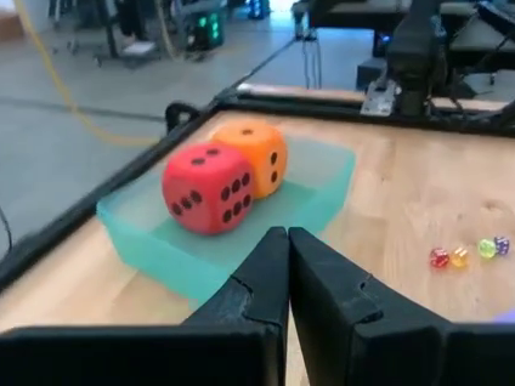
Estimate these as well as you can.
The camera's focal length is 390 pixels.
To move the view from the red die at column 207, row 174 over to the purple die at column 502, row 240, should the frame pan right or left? Right
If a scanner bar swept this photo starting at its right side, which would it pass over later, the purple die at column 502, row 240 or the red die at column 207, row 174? The red die
